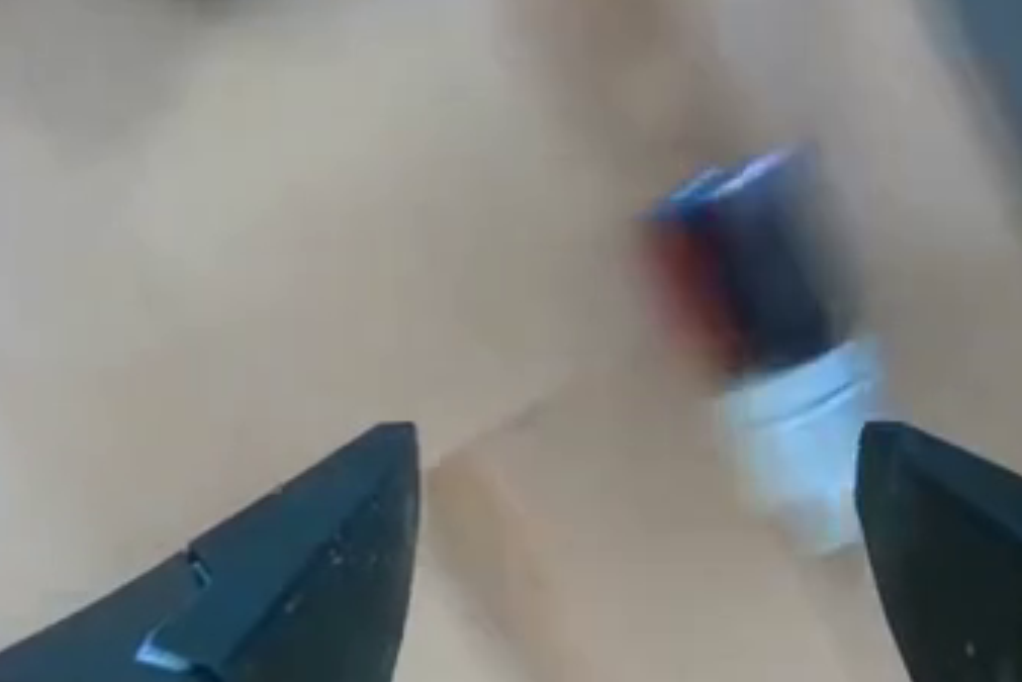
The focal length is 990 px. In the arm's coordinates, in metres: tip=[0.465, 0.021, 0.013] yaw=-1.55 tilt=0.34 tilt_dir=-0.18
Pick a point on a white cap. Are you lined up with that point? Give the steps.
White cap: at (808, 434)
Spot straight below the gripper: (635, 440)
Offset right in the picture ≈ 0.020 m
Offset up in the picture ≈ 0.003 m
Picture right, in the arm's axes = (cos(yaw), sin(yaw)) = (cos(-1.55), sin(-1.55)) = (0.021, -1.000)
Picture up, in the arm's axes = (-sin(yaw), cos(yaw)) = (1.000, 0.021)
Move = offset right × picture right + offset up × picture up = 0.020 × (0.021, -1.000) + 0.003 × (1.000, 0.021) = (0.003, -0.020) m
New position = tip + move = (0.465, 0.021) + (0.003, -0.020) = (0.468, 0.001) m
Length of the move = √(0.003² + (-0.020)²) = 0.02022 m
Lined up (within 0.02 m)? 0.02022 ≥ 0.02, so no
